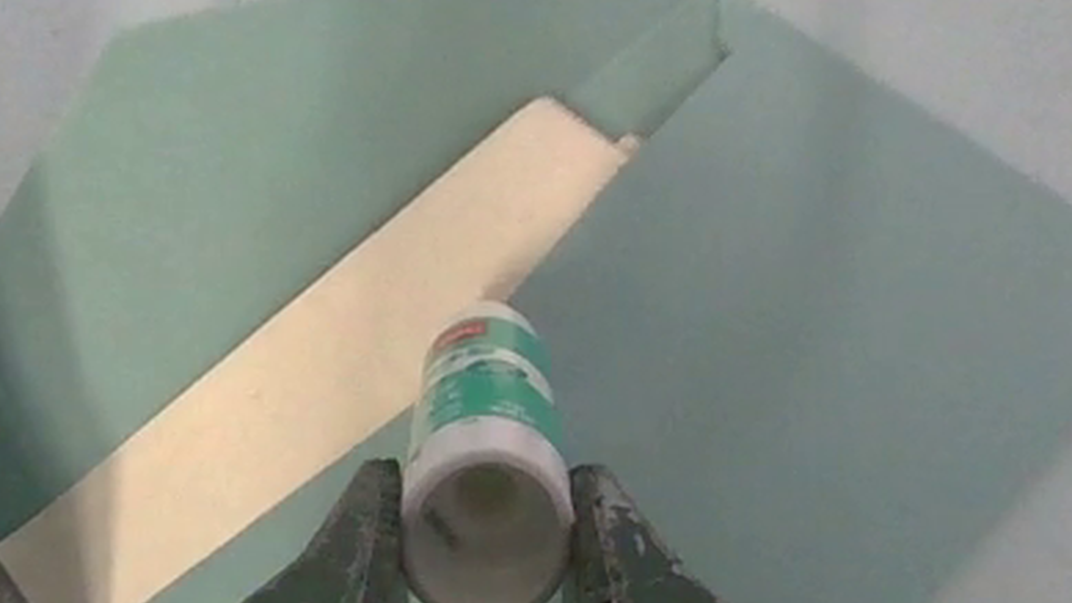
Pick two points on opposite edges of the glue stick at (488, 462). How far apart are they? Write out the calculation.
Physical span ≈ 1.7 cm
Edge pixels: (406, 462), (563, 462)
Span in the image = 563 − 406 = 157 px
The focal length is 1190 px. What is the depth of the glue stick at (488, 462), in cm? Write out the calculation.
Depth = focal length × physical span / span in the image = 1190 × 1.7 / 157 = 12.9 cm
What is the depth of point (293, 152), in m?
0.239
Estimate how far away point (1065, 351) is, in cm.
20.6
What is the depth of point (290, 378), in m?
0.213
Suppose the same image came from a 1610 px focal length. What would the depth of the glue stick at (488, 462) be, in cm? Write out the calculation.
Depth = focal length × physical span / span in the image = 1610 × 1.7 / 157 = 17.4 cm
